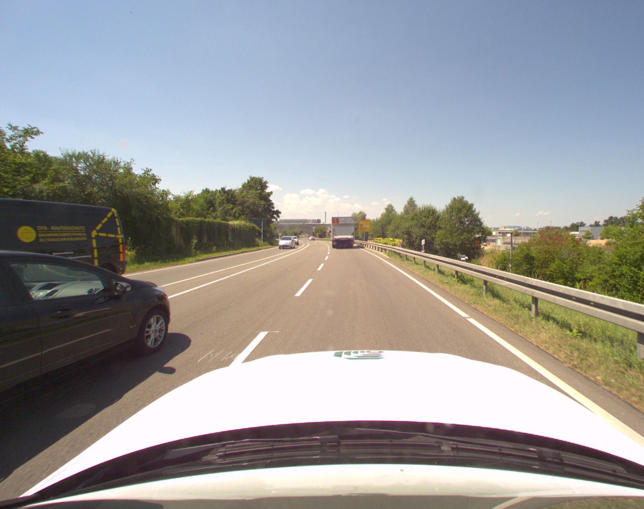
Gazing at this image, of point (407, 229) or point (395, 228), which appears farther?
point (395, 228)

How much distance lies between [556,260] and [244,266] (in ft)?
65.3

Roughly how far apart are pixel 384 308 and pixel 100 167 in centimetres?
2152

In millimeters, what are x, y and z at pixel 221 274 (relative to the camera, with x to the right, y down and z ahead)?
(-4100, 768, 13305)

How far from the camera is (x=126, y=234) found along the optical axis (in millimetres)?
11290

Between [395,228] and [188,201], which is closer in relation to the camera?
[188,201]

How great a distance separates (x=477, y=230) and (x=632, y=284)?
21.7 metres

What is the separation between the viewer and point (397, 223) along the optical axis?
5142cm

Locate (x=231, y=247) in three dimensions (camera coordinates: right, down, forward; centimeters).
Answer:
(-941, -78, 3394)

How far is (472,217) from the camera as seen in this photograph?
3483 cm

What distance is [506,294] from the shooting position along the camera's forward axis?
6.97m

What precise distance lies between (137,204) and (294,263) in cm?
1115

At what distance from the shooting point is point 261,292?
8669 mm

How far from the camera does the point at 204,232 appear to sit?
29467mm

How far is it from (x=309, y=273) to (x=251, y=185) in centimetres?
4570

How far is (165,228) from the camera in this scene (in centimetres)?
2366

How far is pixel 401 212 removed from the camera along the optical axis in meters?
59.9

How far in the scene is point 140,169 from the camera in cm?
2370

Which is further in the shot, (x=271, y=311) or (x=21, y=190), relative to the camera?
(x=21, y=190)

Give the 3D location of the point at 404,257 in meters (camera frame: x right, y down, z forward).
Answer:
(4.80, 0.16, 17.21)

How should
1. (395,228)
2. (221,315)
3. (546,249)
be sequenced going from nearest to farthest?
(221,315), (546,249), (395,228)

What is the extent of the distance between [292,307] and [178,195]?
39679 mm

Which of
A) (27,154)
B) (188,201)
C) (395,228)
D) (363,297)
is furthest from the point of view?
(395,228)
